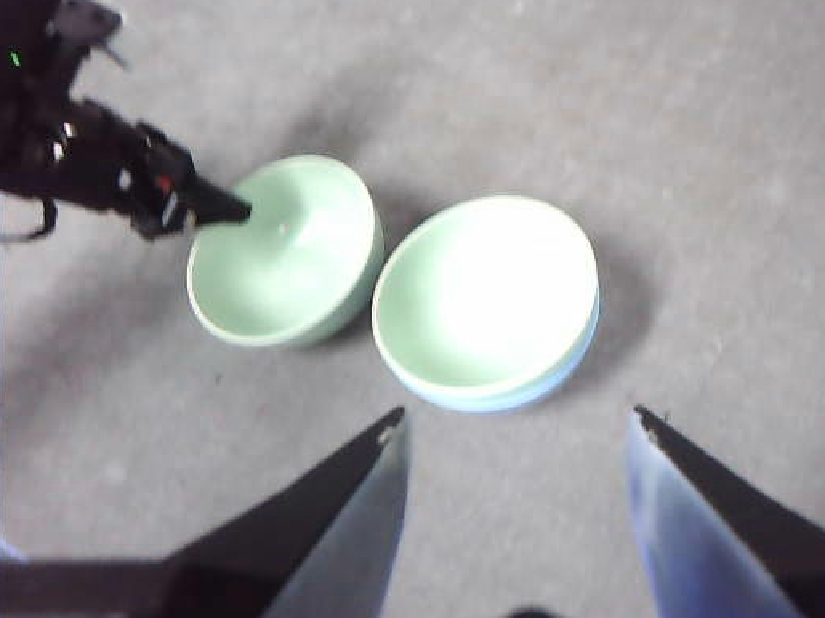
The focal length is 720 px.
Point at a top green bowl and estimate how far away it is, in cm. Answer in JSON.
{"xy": [285, 276], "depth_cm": 51.4}
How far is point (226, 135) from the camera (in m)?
0.612
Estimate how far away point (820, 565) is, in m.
0.080
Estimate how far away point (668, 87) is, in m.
0.562
